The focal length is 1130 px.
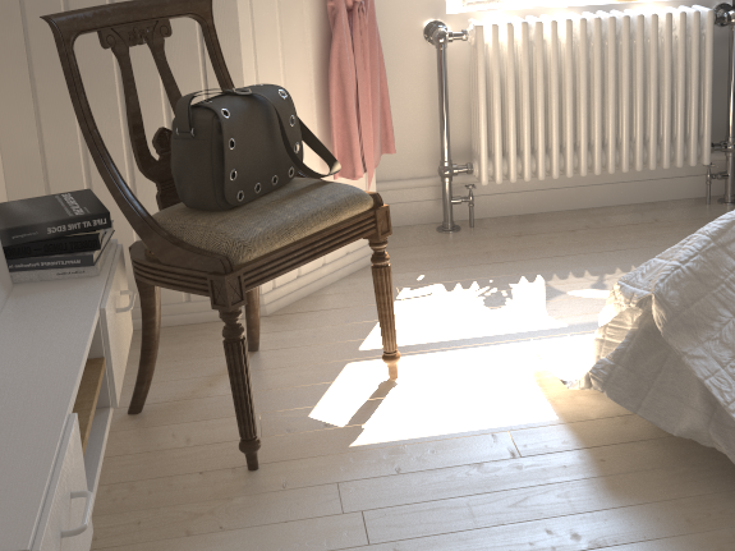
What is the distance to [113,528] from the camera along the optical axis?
2.19 m

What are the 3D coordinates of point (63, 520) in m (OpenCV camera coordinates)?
(-0.38, 0.31, 1.50)

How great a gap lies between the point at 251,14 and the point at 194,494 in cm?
124

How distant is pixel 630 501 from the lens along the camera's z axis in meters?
2.13

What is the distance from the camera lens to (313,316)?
10.1ft

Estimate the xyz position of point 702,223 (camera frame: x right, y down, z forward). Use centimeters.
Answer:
(109, -17, 360)

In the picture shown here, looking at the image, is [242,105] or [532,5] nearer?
[242,105]

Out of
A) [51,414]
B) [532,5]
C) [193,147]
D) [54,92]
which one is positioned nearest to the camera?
[51,414]

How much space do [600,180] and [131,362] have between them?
1730 millimetres

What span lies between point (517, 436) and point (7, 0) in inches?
62.8

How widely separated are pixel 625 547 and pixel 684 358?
356mm

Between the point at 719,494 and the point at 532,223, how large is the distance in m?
1.69

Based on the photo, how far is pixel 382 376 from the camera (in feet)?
8.87

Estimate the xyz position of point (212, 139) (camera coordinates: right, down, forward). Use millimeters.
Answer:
(-311, -275, 2299)

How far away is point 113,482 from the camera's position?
2345 mm

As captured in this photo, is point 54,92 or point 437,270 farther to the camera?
point 437,270

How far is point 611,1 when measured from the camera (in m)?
3.64

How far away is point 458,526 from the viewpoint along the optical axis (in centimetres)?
210

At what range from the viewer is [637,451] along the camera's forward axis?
2.29 meters

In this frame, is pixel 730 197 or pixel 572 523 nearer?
pixel 572 523

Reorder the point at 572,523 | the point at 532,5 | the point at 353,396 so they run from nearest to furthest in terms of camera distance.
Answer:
the point at 572,523, the point at 353,396, the point at 532,5

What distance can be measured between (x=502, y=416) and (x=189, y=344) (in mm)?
897

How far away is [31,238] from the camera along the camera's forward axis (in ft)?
7.02
